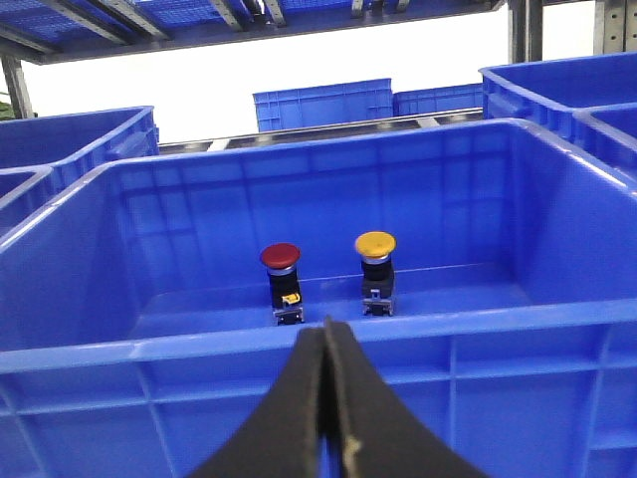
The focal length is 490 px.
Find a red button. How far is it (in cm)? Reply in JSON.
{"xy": [277, 256], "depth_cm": 46.4}
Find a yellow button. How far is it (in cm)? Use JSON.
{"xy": [374, 244], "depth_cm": 46.2}
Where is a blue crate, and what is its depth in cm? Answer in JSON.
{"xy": [361, 100], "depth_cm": 153.5}
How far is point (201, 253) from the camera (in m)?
0.544
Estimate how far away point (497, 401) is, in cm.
22.8
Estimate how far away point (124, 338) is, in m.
0.491
